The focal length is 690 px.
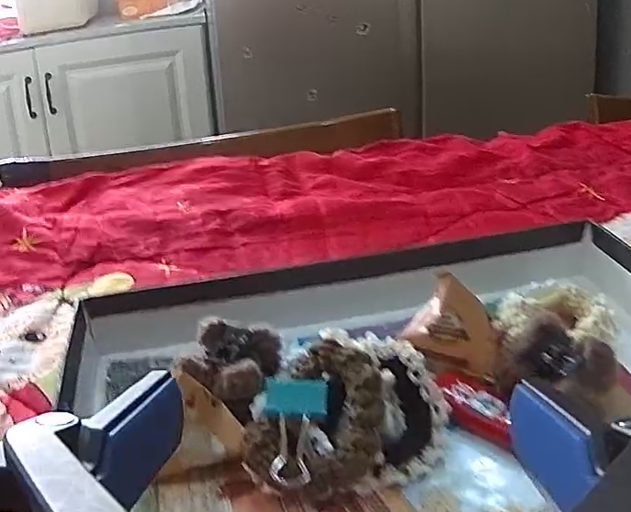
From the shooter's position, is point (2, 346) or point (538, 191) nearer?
point (2, 346)

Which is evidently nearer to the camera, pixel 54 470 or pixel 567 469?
pixel 54 470

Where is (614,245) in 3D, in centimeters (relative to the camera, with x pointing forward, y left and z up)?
(39.1, -18.2, 0.5)

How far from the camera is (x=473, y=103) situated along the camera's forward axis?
1506 millimetres

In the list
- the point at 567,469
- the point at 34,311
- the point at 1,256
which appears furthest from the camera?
the point at 1,256

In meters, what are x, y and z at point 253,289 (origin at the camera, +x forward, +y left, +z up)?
(0.382, 0.035, -0.019)

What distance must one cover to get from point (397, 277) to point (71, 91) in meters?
1.524

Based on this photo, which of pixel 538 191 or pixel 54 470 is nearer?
pixel 54 470

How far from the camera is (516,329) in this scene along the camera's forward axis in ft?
1.113

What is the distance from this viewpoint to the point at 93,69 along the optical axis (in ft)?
5.477

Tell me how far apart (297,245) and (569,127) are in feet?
1.207

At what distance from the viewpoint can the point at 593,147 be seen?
64.6 cm

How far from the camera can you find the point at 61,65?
165.0 cm

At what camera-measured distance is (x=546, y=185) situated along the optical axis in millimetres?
557

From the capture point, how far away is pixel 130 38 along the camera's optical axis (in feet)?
5.441

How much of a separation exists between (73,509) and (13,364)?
33.4 centimetres

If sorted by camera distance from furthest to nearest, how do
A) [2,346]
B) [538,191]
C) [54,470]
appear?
1. [538,191]
2. [2,346]
3. [54,470]

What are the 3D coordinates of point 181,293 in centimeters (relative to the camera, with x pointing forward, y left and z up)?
(37.5, 7.4, -2.1)

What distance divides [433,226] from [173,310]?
223 mm

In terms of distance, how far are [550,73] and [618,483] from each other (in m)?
1.595

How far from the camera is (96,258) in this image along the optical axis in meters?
0.497

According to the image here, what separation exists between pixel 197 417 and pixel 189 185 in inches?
13.90

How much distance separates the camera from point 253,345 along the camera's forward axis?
12.89 inches
